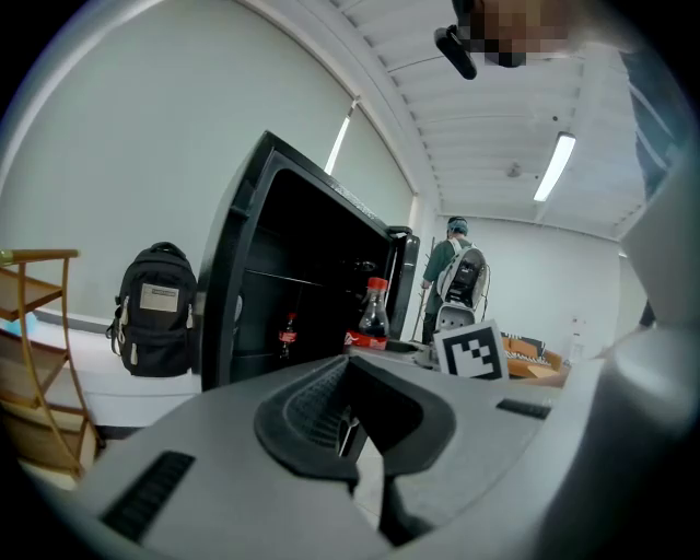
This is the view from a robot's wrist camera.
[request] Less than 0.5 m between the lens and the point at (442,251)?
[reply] Nope
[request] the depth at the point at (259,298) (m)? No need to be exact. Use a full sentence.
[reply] In camera coordinates, the point at (259,298) has a depth of 0.5 m.
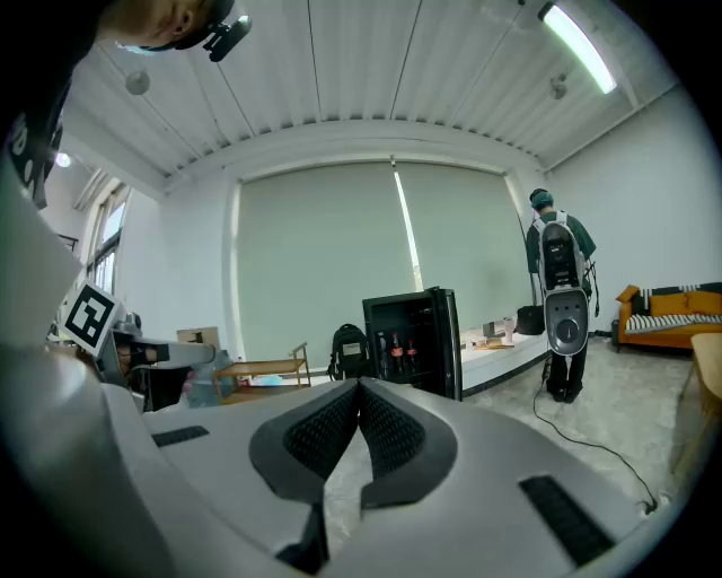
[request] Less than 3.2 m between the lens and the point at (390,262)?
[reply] Yep
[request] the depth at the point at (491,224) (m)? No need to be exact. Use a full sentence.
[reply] In camera coordinates, the point at (491,224) has a depth of 1.7 m.
